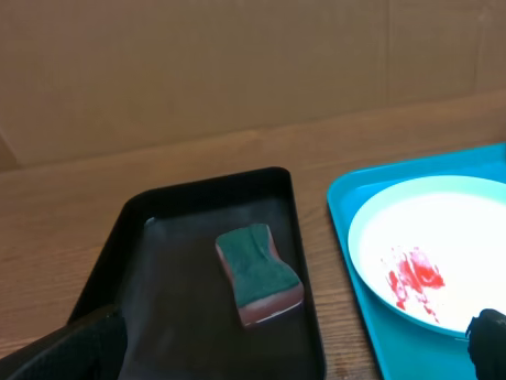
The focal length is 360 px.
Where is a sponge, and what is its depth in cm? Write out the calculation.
Location: (267, 286)
Edge pixels: (230, 282), (284, 263)
Size in pixels = sqrt((284 - 230)**2 + (282 - 263)**2) = 57 px
Real size ~ 4.7 cm
Distance from the camera = focal length * real size / size in pixels = 360 * 4.7 / 57 = 29.7 cm
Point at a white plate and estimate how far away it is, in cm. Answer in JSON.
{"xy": [497, 249], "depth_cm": 30.9}
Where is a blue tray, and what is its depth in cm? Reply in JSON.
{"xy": [426, 367], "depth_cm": 23.9}
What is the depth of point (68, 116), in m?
0.608
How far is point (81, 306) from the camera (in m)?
0.284
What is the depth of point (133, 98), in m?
0.596
